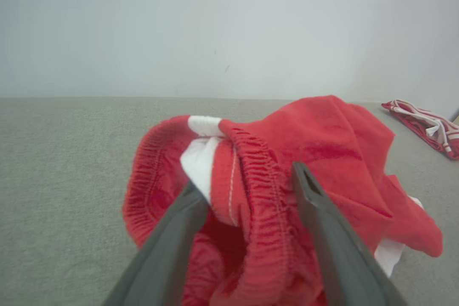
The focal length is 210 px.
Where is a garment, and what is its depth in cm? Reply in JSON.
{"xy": [447, 137], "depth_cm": 36.3}
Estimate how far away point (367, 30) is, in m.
0.568
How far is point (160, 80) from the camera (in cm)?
47.3
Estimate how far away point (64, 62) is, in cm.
38.8
